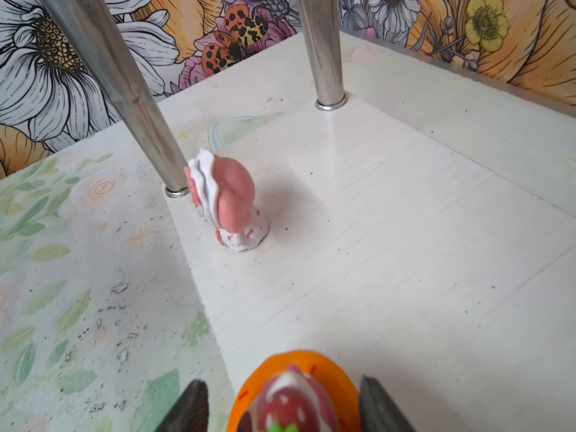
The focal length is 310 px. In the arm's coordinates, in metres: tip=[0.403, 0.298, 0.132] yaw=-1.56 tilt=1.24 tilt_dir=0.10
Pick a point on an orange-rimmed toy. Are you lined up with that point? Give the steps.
Orange-rimmed toy: at (288, 423)
Where the gripper would land if lowered vertically: (278, 396)
Offset right in the image ≈ 0.004 m
Offset up in the image ≈ -0.008 m
Image right, in the arm's axes = (cos(yaw), sin(yaw)) = (cos(-1.56), sin(-1.56)) = (0.011, -1.000)
Image up, in the arm's axes = (-sin(yaw), cos(yaw)) = (1.000, 0.011)
Move = offset right × image right + offset up × image up = 0.004 × (0.011, -1.000) + (-0.008) × (1.000, 0.011) = (-0.008, -0.004) m
Target = tip + move = (0.403, 0.298) + (-0.008, -0.004) = (0.395, 0.294) m
Distance to move = √((-0.008)² + (-0.004)²) = 0.009 m
Lined up (within 0.02 m)? 0.009 < 0.02, so yes
